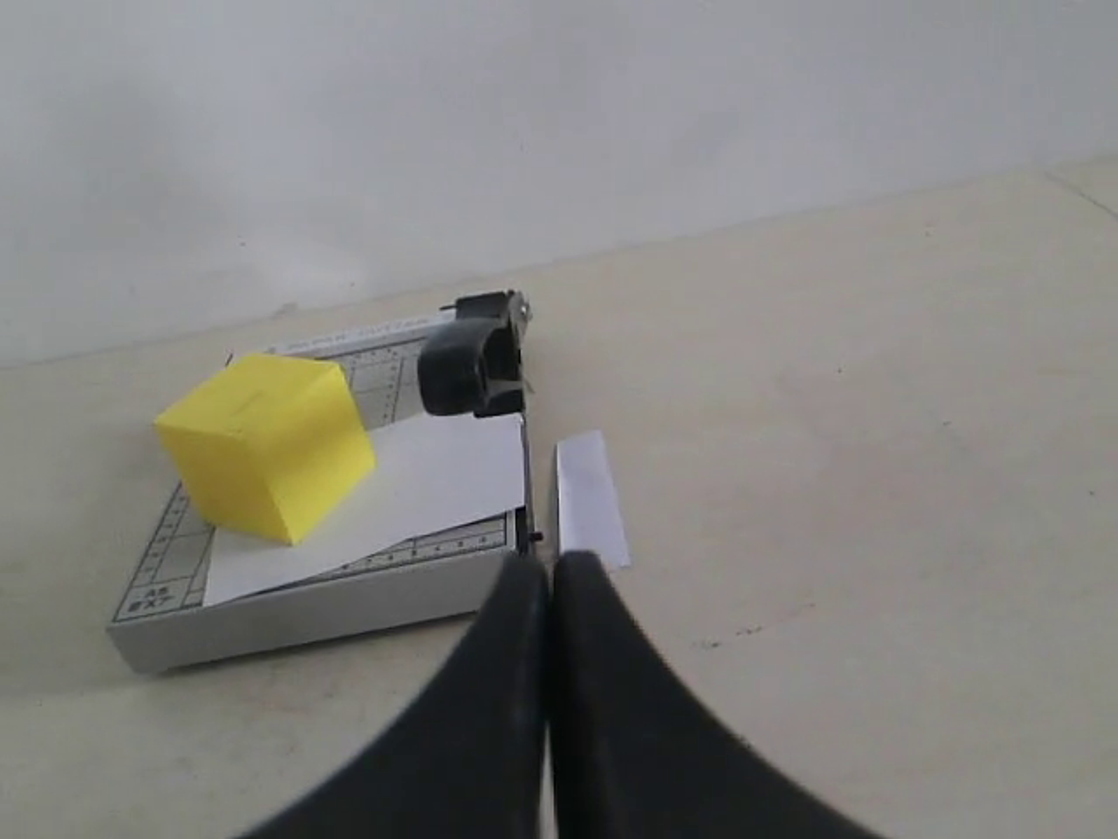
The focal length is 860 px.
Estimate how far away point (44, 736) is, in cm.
37.2
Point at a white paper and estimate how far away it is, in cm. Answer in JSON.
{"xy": [591, 525], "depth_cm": 41.6}
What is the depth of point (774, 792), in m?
0.066
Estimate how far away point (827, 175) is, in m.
0.653
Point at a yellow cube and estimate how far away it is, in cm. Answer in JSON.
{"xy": [269, 446], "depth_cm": 36.8}
